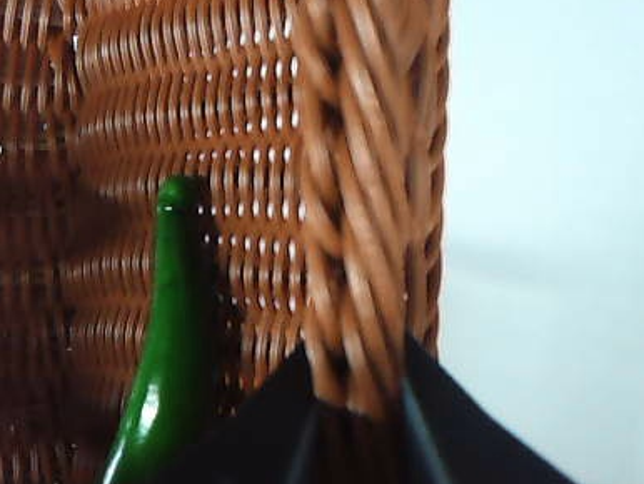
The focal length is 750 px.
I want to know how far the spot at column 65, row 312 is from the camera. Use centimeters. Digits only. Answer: 26.1
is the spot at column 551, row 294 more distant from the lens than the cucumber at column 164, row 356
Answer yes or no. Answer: yes
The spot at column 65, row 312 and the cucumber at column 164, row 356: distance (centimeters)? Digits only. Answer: 7.6
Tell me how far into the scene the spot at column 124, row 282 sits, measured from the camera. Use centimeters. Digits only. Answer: 24.0
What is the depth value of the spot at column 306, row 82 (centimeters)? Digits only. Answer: 11.0
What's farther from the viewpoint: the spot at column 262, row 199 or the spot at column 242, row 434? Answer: spot at column 262, row 199
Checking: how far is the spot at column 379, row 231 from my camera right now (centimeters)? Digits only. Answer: 10.7
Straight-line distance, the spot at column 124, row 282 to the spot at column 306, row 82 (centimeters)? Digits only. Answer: 14.8
